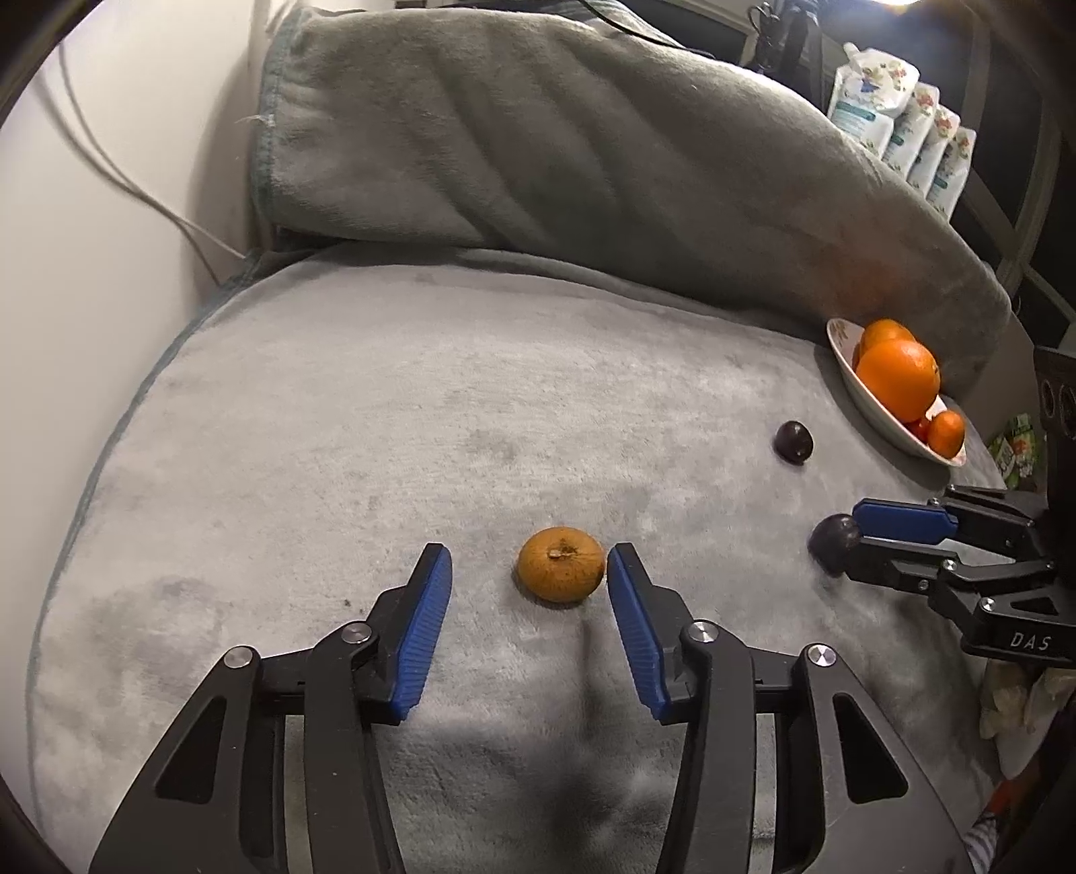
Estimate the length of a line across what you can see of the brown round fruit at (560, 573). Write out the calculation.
Physical size ≈ 2.4 cm
Opposite edges: (560, 527), (560, 602)
Size in pixels = 602 - 527 = 75 px
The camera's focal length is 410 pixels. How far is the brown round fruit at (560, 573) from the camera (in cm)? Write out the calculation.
Depth = focal length × physical size / size in pixels = 410 × 2.4 / 75 = 13.1 cm
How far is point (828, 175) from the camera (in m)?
0.190
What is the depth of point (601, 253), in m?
0.270
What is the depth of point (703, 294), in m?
0.290
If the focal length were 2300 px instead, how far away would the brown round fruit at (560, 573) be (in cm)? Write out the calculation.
Depth = focal length × physical size / size in pixels = 2300 × 2.4 / 75 = 73.6 cm
